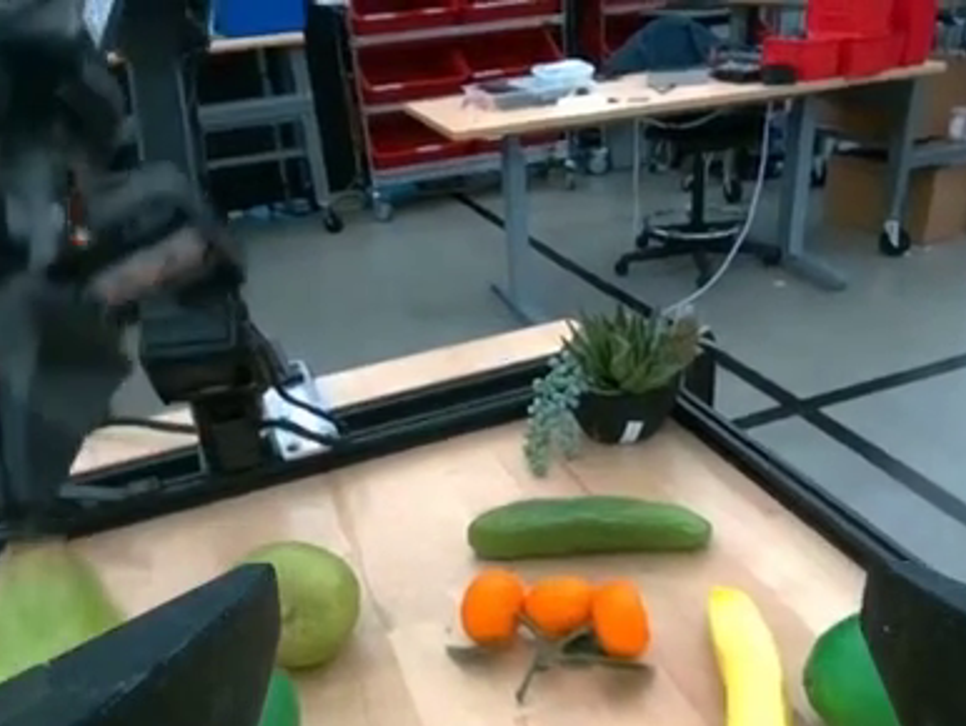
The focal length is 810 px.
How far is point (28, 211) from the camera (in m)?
0.309
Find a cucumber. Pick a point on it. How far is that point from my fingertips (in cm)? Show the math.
Where the fingertips would meet: at (570, 591), depth ≈ 10.9 cm
Cucumber: at (546, 526), depth ≈ 54.4 cm
Forward = object depth - fingertip depth = 54.4 - 10.9 = 43.5 cm
Right of the fingertips ≈ 2.6 cm
Down from the fingertips ≈ 3.0 cm
Straight-line distance = sqrt(forward^2 + right^2 + down^2) = sqrt(43.5^2 + 2.6^2 + 3.0^2) = 43.7 cm
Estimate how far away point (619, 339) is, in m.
0.612
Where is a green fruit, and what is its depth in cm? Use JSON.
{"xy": [847, 692], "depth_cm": 38.7}
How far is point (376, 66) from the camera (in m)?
4.022
